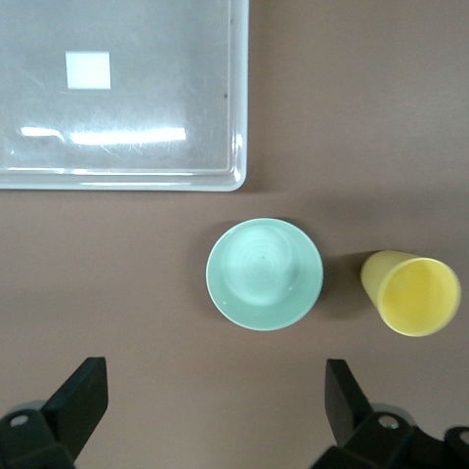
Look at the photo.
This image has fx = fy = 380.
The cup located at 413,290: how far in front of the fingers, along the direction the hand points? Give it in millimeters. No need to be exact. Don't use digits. Two hundred twenty-nine millimetres
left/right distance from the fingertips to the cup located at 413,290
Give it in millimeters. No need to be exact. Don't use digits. One hundred ninety-one millimetres to the right
